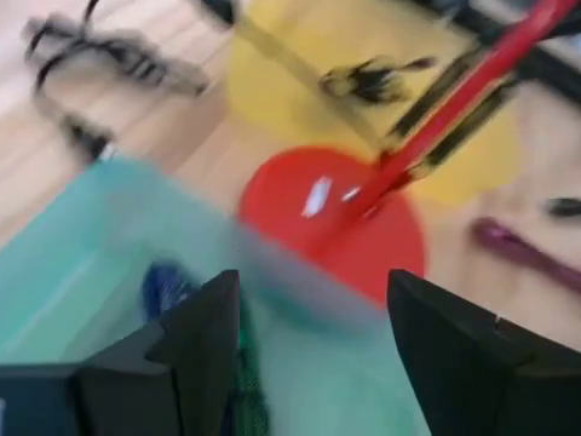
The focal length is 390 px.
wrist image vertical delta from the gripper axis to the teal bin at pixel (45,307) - Down by 6.6 centimeters.
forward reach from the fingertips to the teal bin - 9.5 centimeters.
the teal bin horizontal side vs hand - Left.
